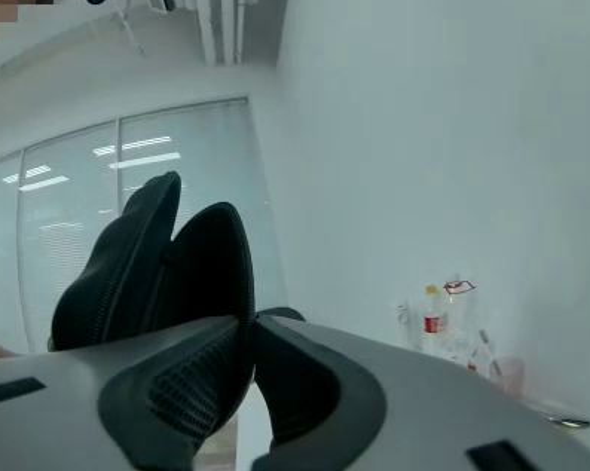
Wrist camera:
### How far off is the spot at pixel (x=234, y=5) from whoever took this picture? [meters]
Around 1.017 meters

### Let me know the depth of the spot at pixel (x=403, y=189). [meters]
Around 0.687 meters

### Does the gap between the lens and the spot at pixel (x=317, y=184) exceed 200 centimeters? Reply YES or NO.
NO

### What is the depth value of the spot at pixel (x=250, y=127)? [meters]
Around 1.598 meters

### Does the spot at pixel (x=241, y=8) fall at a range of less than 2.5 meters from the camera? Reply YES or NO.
YES

